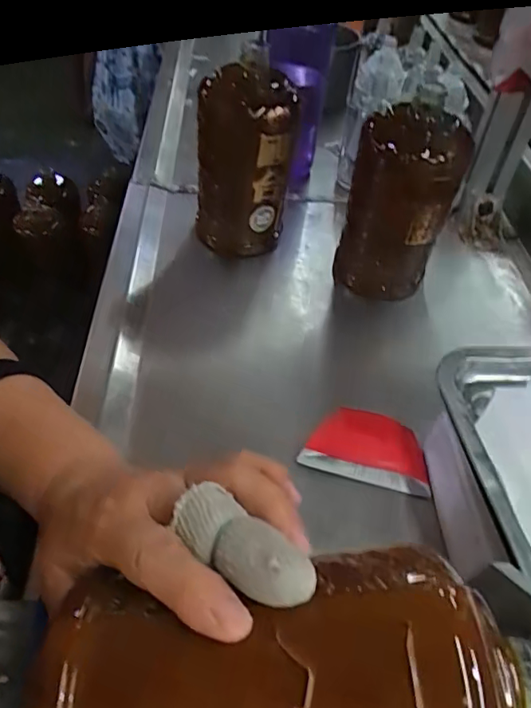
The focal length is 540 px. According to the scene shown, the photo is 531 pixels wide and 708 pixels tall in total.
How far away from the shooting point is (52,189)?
100.4 centimetres

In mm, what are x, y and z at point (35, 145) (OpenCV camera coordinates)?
(-457, -415, 1064)

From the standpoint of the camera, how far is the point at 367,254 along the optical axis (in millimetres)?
523

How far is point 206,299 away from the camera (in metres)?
0.592

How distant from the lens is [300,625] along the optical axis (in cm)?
17.8

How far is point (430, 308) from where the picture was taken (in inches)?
22.19

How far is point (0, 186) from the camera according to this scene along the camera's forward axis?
1015 mm

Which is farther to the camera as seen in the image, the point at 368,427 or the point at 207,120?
the point at 207,120

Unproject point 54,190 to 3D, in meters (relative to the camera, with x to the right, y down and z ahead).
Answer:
(-0.396, -0.306, 1.005)

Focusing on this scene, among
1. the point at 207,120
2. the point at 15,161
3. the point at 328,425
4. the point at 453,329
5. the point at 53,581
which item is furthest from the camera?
the point at 15,161

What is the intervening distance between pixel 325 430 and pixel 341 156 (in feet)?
1.333

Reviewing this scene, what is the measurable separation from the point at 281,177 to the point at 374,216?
90mm

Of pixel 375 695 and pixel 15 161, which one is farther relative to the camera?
pixel 15 161

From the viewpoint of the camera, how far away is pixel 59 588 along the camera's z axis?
0.746 feet

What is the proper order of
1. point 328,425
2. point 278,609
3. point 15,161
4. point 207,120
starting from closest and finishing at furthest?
point 278,609
point 328,425
point 207,120
point 15,161

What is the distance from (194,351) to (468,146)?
377mm

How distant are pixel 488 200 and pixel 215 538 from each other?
0.524 m

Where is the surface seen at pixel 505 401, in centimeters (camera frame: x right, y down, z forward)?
(16.3, 3.2, 36.3)

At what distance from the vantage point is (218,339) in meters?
0.612

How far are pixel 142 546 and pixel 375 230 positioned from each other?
0.375m

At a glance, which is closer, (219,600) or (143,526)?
(219,600)

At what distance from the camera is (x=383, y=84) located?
574mm

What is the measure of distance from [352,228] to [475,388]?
8.27 inches
